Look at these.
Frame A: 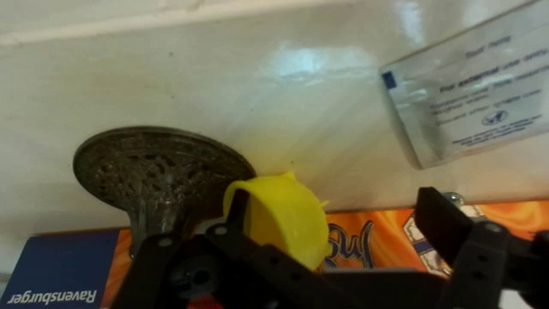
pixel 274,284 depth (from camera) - 8.3 cm
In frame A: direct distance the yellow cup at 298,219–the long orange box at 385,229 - 8.0 cm
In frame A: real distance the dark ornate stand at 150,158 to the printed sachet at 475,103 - 13.6 cm
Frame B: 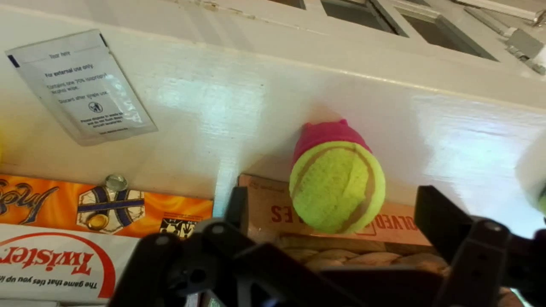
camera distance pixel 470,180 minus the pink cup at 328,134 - 7.9 cm
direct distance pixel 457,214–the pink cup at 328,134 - 10.1 cm
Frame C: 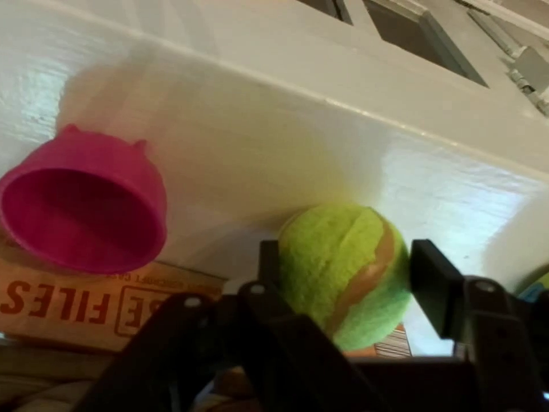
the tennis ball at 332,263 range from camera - 15.7 cm
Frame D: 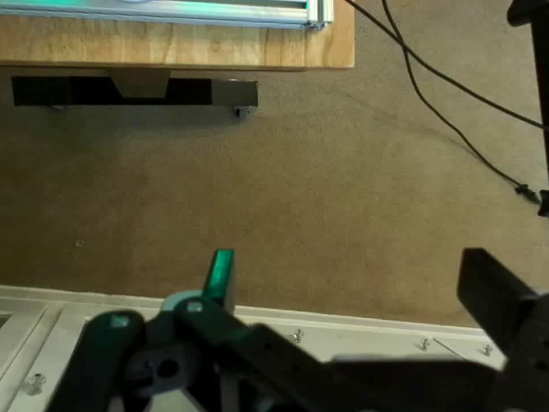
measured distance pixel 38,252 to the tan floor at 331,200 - 68.3 cm
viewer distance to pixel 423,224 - 112.4 cm
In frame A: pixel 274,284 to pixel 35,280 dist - 20.4 cm
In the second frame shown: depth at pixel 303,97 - 22.2 cm
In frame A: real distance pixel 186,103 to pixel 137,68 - 2.1 cm
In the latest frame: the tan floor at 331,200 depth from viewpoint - 105.3 cm
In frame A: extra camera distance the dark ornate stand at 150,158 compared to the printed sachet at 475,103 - 2.0 cm
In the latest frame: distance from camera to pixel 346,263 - 108.2 cm
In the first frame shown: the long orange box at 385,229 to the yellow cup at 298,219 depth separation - 5.4 cm
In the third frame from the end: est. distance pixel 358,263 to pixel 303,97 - 12.6 cm
